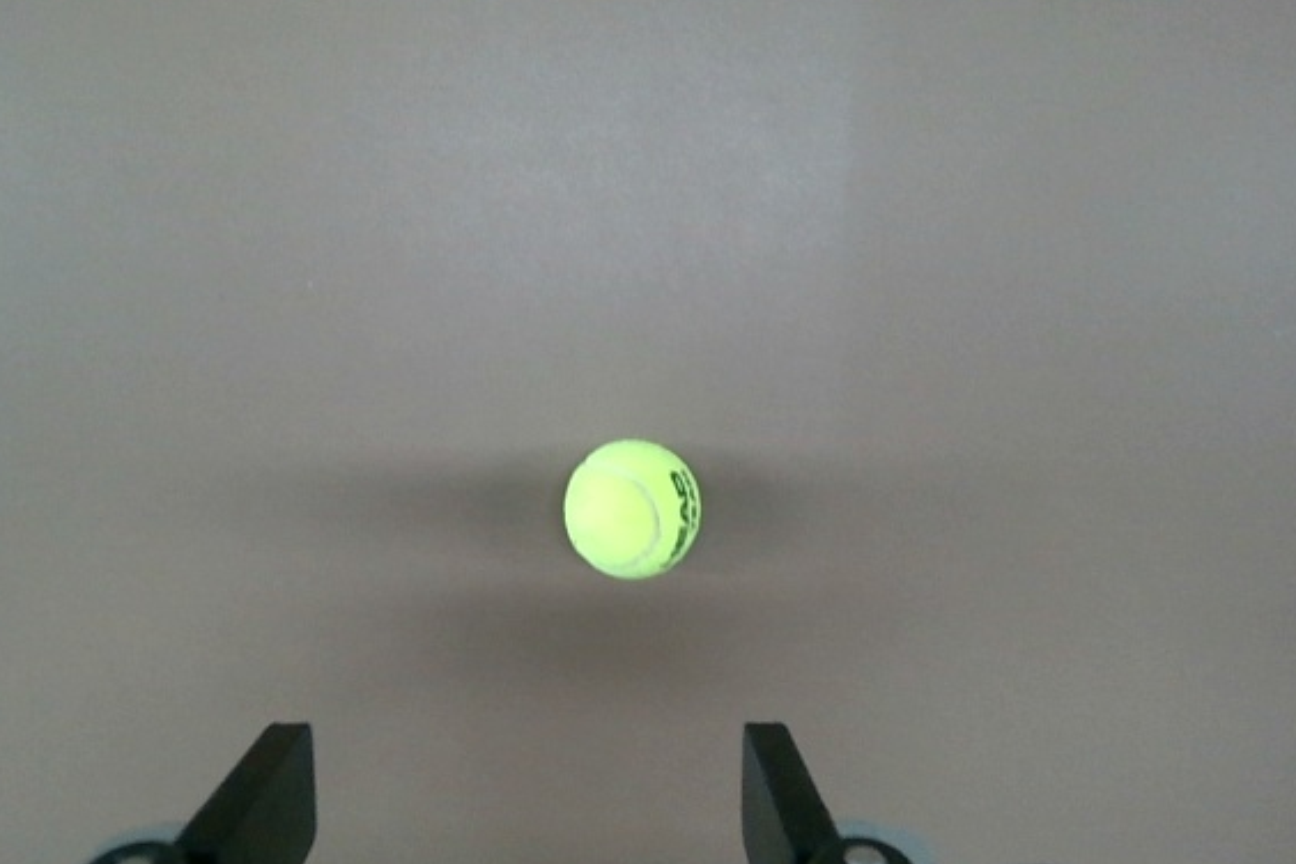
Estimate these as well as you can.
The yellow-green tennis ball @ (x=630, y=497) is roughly 6.3 centimeters across.
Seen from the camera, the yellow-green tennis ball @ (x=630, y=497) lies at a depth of 40.7 centimeters.
